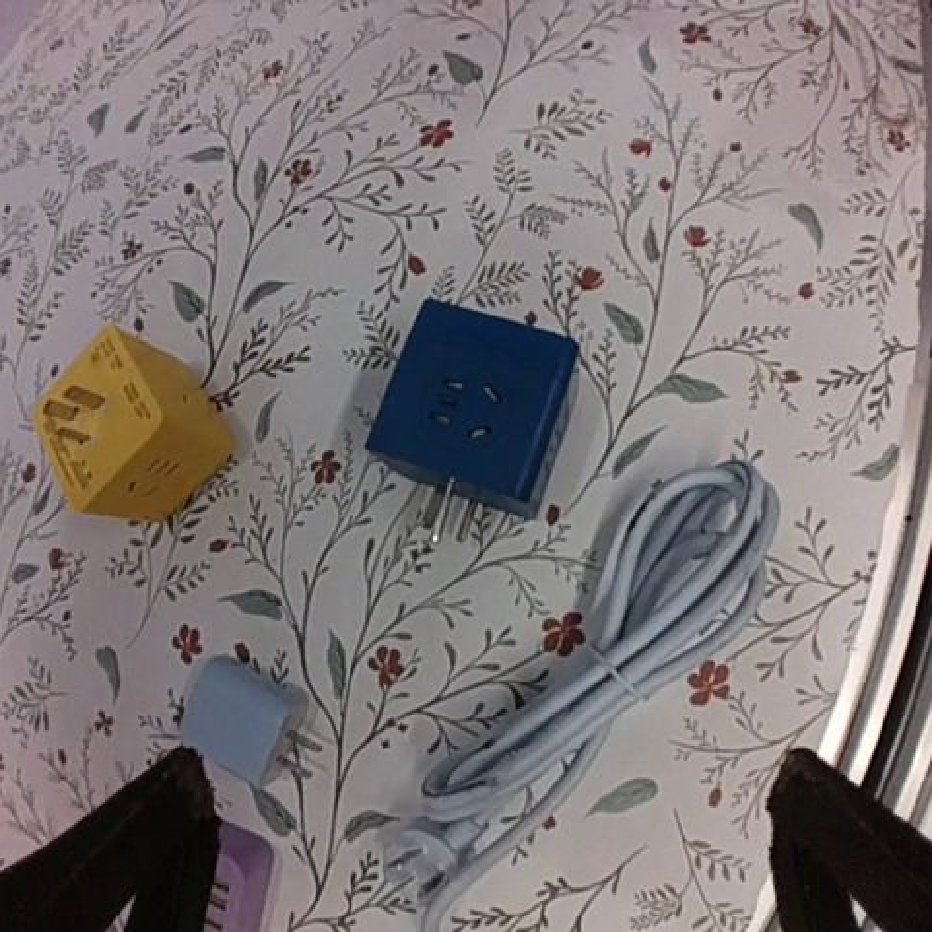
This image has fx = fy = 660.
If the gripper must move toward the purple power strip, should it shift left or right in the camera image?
Left.
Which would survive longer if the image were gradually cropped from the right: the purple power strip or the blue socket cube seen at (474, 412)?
The purple power strip.
